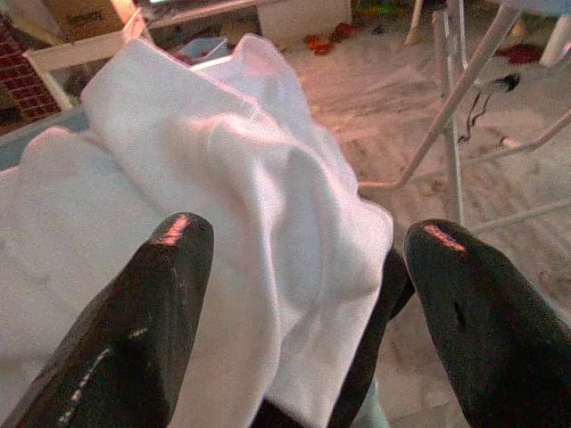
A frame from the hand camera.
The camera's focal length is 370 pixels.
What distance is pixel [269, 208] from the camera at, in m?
~0.122 metres
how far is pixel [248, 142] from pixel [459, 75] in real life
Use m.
~0.749 metres
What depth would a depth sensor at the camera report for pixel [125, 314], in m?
~0.061 metres
